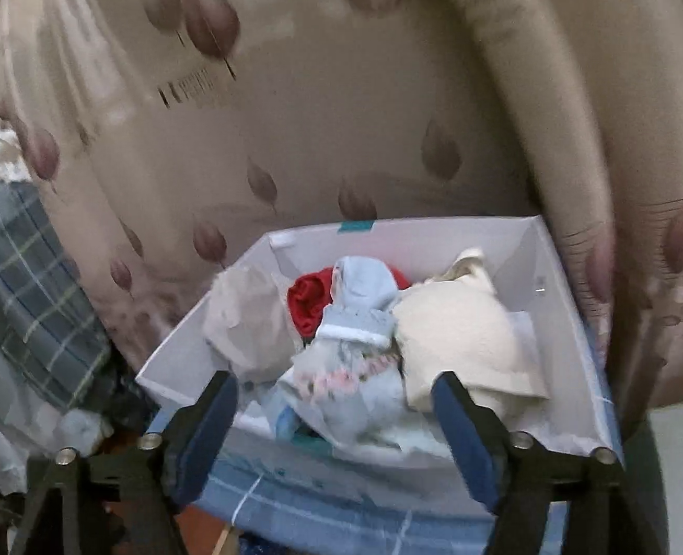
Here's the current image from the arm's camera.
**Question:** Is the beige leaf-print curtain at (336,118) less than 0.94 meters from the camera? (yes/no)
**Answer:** Yes

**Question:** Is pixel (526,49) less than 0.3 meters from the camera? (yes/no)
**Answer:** Yes

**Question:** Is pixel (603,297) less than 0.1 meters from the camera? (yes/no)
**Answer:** No

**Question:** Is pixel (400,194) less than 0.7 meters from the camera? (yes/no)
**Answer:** Yes

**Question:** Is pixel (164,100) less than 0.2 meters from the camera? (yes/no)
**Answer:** No

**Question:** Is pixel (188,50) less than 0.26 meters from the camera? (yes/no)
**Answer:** No

